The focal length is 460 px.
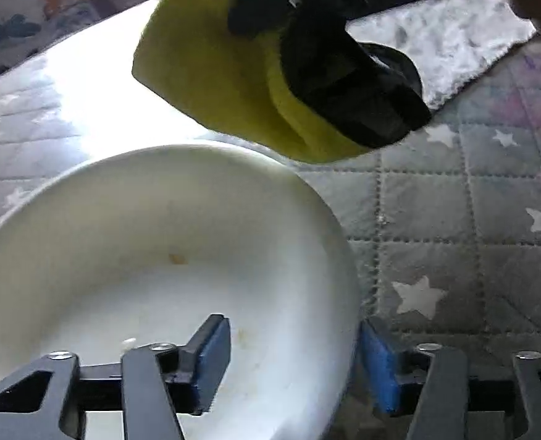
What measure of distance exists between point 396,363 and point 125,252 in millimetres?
168

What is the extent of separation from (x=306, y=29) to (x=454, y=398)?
0.466 ft

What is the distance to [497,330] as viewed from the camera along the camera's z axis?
0.617 ft

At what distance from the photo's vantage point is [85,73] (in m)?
0.48

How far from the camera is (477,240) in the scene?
0.23m

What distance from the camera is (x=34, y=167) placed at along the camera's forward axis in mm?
360

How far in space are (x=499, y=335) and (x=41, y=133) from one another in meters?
0.41

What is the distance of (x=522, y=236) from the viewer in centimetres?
22.0

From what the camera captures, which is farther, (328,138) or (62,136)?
(62,136)

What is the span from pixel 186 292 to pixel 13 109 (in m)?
0.39

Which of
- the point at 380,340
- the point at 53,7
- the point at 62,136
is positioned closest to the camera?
the point at 380,340

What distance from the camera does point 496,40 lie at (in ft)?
1.21

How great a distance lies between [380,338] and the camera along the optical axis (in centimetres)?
11.7

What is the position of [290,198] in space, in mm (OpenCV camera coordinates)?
(8, -9, 196)

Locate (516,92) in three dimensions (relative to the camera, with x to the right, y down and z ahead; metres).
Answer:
(0.188, -0.098, 0.309)

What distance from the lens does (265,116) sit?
0.22 metres

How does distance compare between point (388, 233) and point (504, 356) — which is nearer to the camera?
point (504, 356)

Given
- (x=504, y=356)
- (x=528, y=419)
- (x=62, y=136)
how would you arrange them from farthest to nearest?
(x=62, y=136) → (x=504, y=356) → (x=528, y=419)

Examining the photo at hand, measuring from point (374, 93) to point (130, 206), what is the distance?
0.13 m

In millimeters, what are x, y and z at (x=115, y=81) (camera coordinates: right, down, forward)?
(-160, -140, 441)

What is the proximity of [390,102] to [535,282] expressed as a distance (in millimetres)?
116

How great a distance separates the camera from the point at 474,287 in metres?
0.21

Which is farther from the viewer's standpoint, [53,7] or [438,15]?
[53,7]
